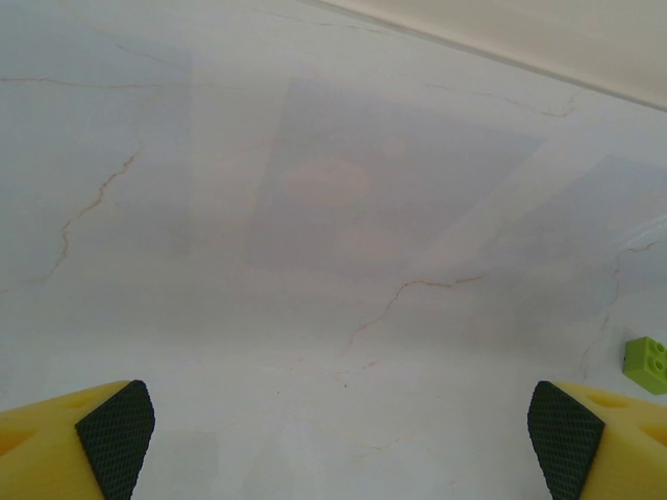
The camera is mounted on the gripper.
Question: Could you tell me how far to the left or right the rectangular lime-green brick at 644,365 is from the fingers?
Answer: 9.3 in to the right, more or less.

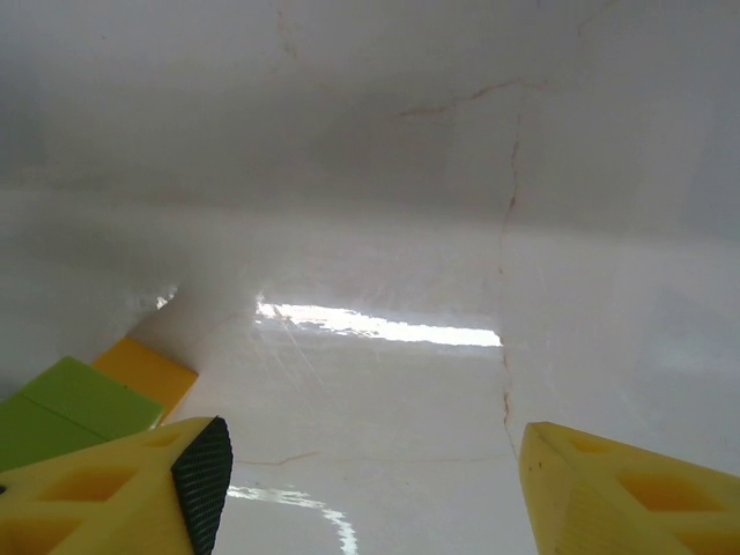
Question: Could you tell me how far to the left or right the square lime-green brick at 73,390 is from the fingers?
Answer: 3.8 in to the left, more or less.

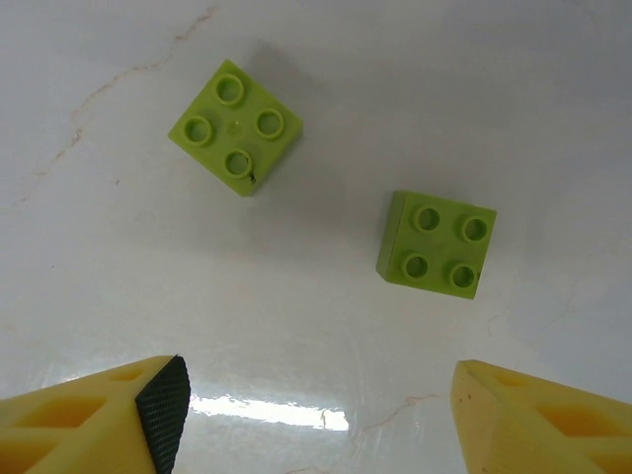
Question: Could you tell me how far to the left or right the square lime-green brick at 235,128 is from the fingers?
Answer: 1.1 in to the left, more or less.

